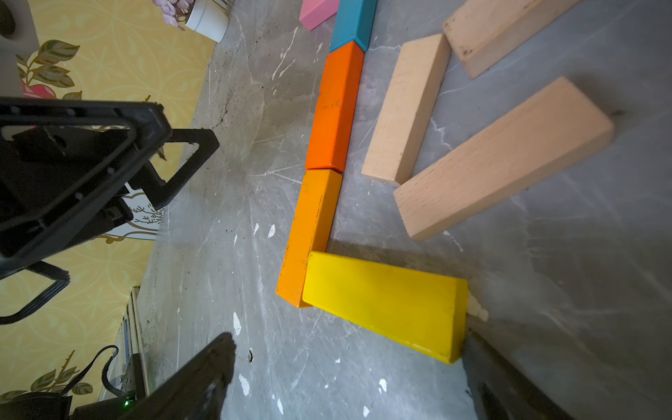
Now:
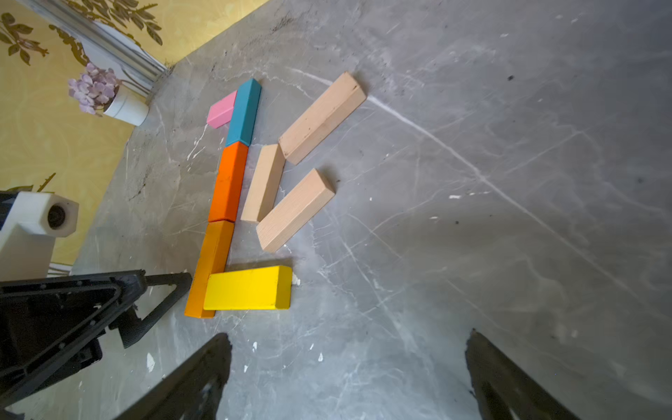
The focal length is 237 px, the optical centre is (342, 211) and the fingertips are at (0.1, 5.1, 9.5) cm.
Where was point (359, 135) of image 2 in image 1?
out of view
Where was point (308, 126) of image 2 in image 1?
out of view
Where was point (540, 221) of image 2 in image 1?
out of view
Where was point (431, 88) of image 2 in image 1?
out of view
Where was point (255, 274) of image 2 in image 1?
[396, 277]
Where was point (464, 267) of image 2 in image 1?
out of view
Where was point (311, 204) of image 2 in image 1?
[554, 163]
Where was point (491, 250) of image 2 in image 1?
out of view
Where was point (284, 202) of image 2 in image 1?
[464, 151]
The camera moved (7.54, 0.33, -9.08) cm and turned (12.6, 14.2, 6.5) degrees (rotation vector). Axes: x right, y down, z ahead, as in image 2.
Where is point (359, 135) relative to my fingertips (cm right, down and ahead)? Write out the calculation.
In image 1: out of view, so can't triangulate
Depth by eye ≈ 20.8 cm
Right of the camera ≈ 1.5 cm
Down from the camera ≈ -6.2 cm
From the fingertips = (right, down, depth) − fingertips = (1.5, -6.2, 20.8) − (0.1, 5.1, 9.5) = (1.4, -11.3, 11.3) cm
Between the fingers? no
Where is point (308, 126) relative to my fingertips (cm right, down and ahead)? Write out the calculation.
In image 1: out of view, so can't triangulate
Depth by eye ≈ 22.2 cm
Right of the camera ≈ -3.2 cm
Down from the camera ≈ -7.5 cm
From the fingertips = (right, down, depth) − fingertips = (-3.2, -7.5, 22.2) − (0.1, 5.1, 9.5) = (-3.3, -12.6, 12.7) cm
Between the fingers? no
